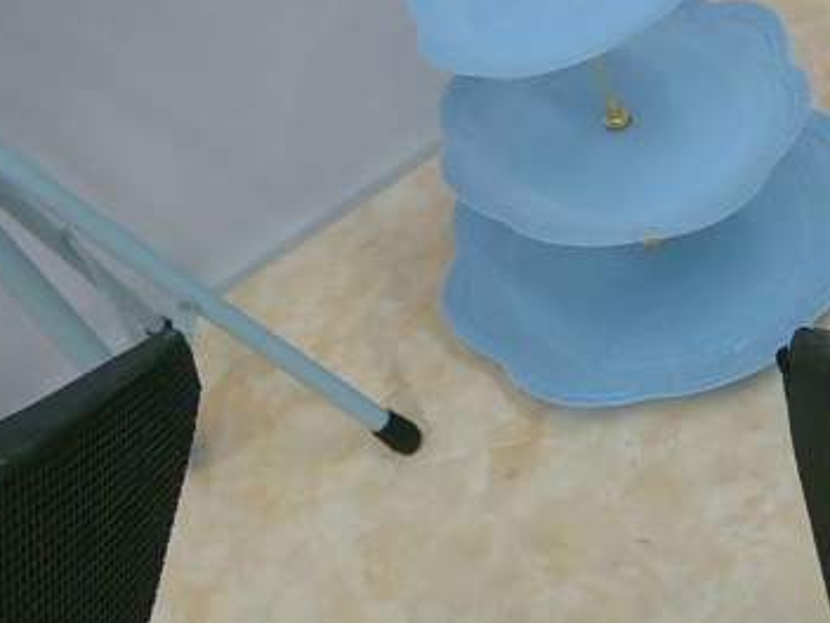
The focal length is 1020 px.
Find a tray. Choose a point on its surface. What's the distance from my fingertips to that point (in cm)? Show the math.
Where the fingertips would meet: at (490, 355), depth ≈ 14.9 cm
Tray: at (581, 185), depth ≈ 53.5 cm
Forward = object depth − fingertip depth = 53.5 − 14.9 = 38.6 cm
Right of the fingertips ≈ 4.7 cm
Down from the fingertips ≈ -3.9 cm
Total distance = √(forward² + right² + down²) = √(38.6² + 4.7² + (-3.9)²) = 39.1 cm
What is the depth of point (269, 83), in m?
0.702
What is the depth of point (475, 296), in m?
0.630
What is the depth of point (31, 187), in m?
0.463
